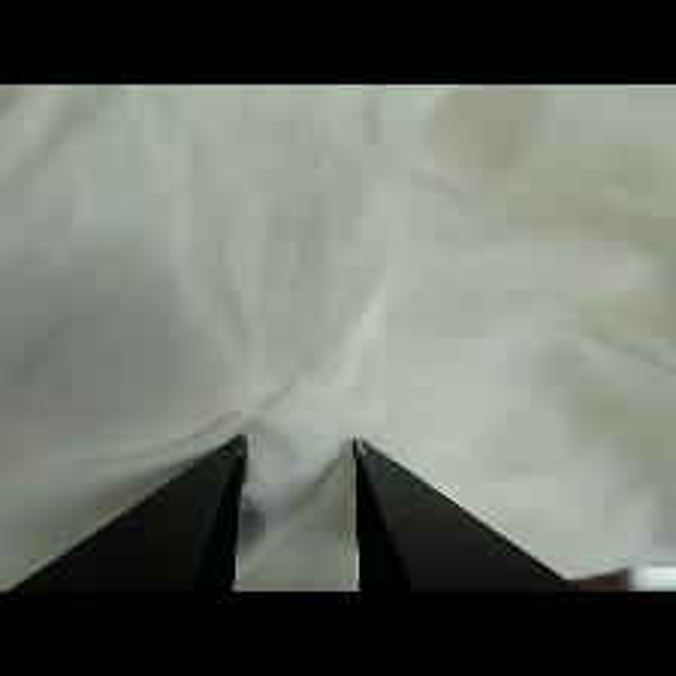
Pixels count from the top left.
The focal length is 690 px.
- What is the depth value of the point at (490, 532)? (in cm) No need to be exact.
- 17 centimeters.
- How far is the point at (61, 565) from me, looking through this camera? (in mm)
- 145 millimeters.
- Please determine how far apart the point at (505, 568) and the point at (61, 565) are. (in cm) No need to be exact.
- 9 centimeters.
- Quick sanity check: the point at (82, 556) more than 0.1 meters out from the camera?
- Yep.
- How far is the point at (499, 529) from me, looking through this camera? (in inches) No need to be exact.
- 8 inches.
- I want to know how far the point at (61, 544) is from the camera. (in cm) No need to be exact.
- 17 centimeters.
